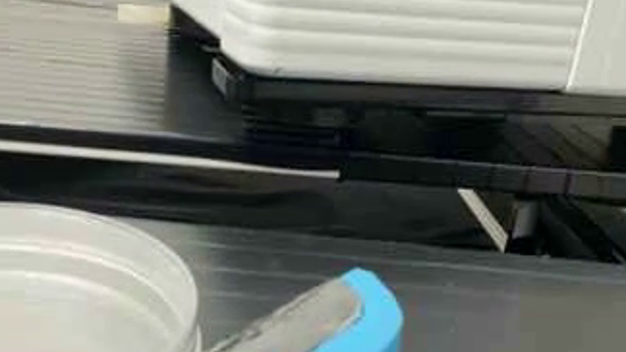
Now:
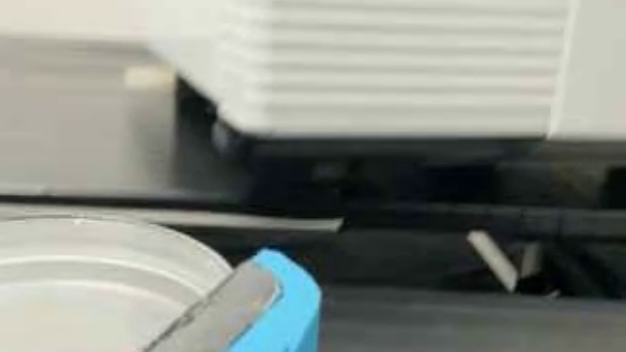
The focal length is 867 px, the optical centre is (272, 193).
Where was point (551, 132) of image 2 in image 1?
[569, 85]
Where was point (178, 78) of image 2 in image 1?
[174, 15]
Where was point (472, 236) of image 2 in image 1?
[461, 193]
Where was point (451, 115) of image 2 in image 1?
[463, 64]
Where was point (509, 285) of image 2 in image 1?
[500, 244]
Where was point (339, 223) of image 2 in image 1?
[336, 174]
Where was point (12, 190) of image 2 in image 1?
out of view
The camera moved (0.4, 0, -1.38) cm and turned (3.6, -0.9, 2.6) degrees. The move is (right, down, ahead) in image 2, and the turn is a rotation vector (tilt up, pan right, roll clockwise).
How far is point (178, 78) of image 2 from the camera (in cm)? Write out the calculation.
Same point in image 1: (174, 15)
Lens distortion: small
Without the rotation = (174, 15) rotated by (-3.6, 0.9, -2.6) degrees = (182, 76)
Disparity in x = 182 - 178 = 4 px, too small to triangulate
Estimated depth ~ 62.3 cm
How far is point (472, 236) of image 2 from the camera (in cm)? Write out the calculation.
Same point in image 1: (461, 193)
Lens distortion: small
Without the rotation = (461, 193) rotated by (-3.6, 0.9, -2.6) degrees = (477, 239)
Disparity in x = 477 - 472 = 5 px, too small to triangulate
Estimated depth ~ 71.6 cm
